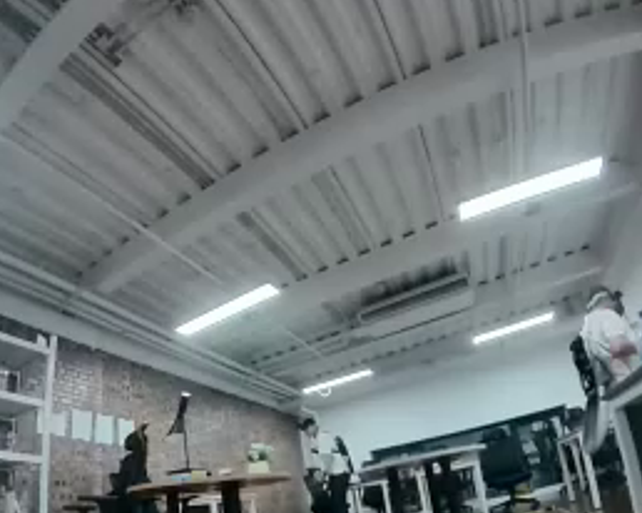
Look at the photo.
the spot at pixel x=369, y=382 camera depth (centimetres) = 578
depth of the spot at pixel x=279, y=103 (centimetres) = 264
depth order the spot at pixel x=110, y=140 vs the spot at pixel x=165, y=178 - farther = spot at pixel x=165, y=178
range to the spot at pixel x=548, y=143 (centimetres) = 332
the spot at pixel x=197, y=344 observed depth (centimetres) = 435
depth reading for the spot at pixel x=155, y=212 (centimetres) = 309
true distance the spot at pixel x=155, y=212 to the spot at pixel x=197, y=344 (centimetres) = 194
